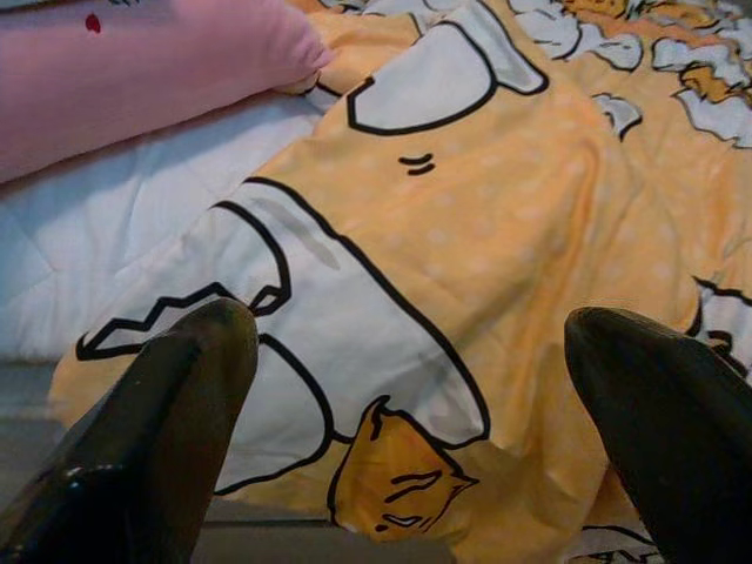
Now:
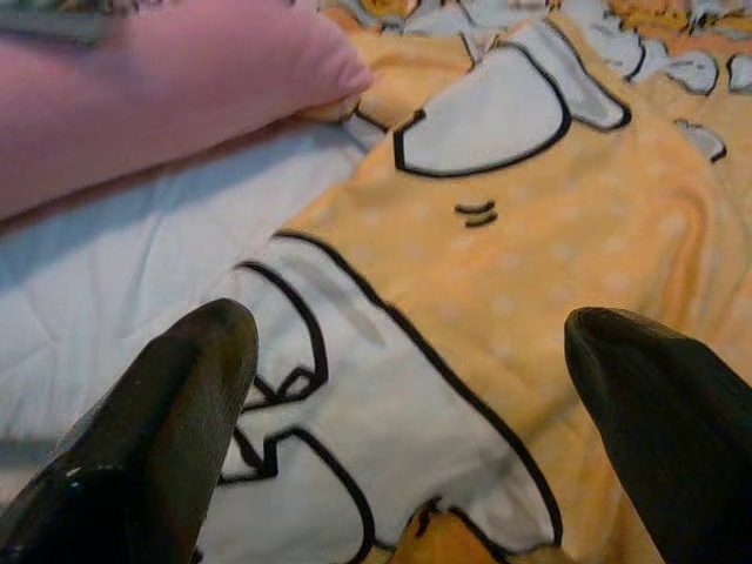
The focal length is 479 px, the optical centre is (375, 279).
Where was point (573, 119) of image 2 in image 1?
[499, 85]
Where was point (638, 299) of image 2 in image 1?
[545, 226]
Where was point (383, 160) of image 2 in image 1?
[338, 119]
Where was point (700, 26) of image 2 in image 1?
[637, 13]
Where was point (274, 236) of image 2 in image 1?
[244, 182]
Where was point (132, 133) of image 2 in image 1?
[118, 95]
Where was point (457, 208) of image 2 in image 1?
[401, 159]
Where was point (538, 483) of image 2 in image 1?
[470, 385]
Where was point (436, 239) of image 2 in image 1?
[382, 184]
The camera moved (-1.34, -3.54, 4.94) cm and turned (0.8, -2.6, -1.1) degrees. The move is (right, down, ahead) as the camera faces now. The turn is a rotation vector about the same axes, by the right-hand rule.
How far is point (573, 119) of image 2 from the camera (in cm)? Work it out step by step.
Same point in image 1: (499, 85)
Lens distortion: small
With the camera's turn undone = (499, 85) rotated by (-0.8, 2.6, 1.1) degrees = (525, 93)
Disparity in x = 525 - 573 = -48 px
Pixels from centre = 525 - 375 = 150 px
Depth = (focal length * move right - pixels from centre * move ahead) / disparity = (479 * (-1.34) - 150 * 4.94) / (-48) = (-641.86 - 741) / (-48) = -1382.86 / (-48) = 28.8 cm
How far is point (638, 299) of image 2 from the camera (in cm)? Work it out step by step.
Same point in image 1: (545, 226)
Lens distortion: small
With the camera's turn undone = (545, 226) rotated by (-0.8, 2.6, 1.1) degrees = (571, 235)
Disparity in x = 571 - 638 = -67 px
Pixels from centre = 571 - 375 = 196 px
Depth = (focal length * move right - pixels from centre * move ahead) / disparity = (479 * (-1.34) - 196 * 4.94) / (-67) = (-641.86 - 968.24) / (-67) = -1610.1 / (-67) = 24.0 cm
